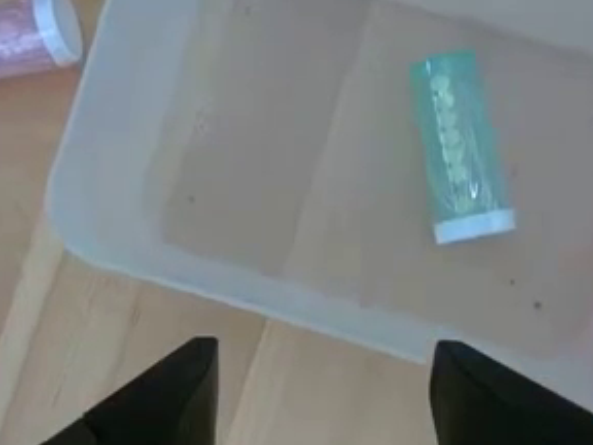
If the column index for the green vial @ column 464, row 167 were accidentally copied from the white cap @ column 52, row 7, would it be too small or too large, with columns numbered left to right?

too small

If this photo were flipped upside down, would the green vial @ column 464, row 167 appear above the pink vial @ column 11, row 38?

yes

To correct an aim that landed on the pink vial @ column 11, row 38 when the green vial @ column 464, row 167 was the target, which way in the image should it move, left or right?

right

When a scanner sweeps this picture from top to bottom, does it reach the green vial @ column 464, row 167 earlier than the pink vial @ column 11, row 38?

no

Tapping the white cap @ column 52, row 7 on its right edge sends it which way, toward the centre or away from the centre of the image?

away from the centre

